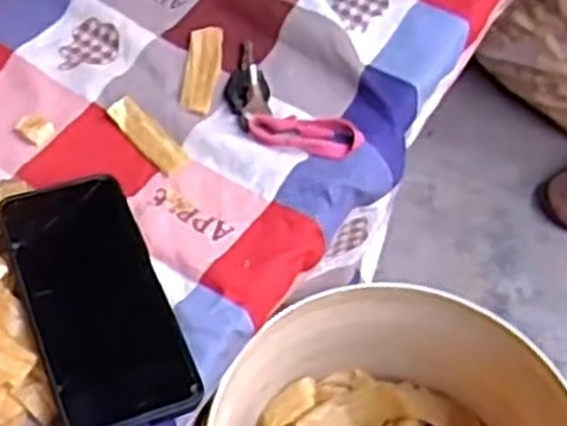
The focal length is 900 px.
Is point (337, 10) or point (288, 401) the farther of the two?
point (288, 401)

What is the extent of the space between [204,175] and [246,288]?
8.7cm

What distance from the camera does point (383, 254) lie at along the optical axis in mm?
947

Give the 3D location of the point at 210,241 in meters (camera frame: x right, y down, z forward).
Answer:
(-0.044, 0.017, 0.547)

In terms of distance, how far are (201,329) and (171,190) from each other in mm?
100

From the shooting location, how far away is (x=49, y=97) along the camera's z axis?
0.605m

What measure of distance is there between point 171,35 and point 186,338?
0.238m

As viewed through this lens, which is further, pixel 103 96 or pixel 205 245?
pixel 103 96

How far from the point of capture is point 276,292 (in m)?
0.546

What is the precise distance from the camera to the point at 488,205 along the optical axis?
0.978 metres

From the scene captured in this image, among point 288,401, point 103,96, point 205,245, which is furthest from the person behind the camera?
point 288,401

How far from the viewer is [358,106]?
60.5 centimetres

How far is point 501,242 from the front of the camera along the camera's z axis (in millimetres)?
959

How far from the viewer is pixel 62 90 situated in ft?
1.997

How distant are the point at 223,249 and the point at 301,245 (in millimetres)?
49

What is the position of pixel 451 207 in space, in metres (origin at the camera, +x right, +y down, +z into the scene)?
(0.179, -0.007, 0.977)

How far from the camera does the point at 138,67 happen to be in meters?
0.621

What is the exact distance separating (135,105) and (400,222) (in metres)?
0.441

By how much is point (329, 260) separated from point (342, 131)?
109mm

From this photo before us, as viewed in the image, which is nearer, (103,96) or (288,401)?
(103,96)

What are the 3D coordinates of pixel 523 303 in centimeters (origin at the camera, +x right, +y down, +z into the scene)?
(24.2, 9.1, 92.8)

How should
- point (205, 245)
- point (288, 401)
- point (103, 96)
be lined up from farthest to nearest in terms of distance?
1. point (288, 401)
2. point (103, 96)
3. point (205, 245)

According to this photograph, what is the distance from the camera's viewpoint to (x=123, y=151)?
0.585m
